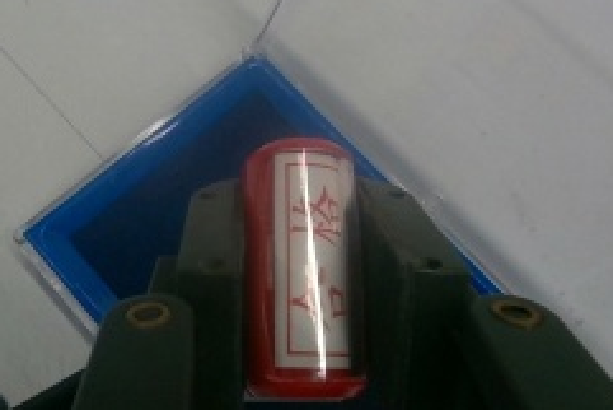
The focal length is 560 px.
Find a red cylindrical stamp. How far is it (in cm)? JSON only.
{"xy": [303, 309], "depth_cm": 8.4}
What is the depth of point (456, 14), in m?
0.191
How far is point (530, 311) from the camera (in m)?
0.071
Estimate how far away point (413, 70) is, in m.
0.182
